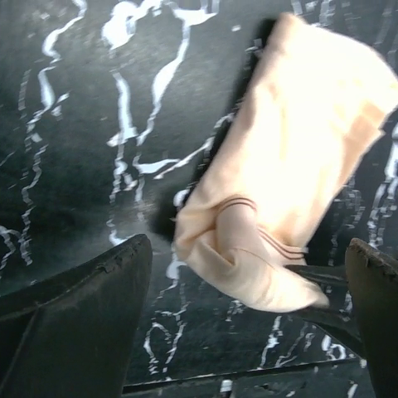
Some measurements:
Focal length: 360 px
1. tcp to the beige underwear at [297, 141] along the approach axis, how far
8 cm
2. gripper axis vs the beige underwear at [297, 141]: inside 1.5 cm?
no
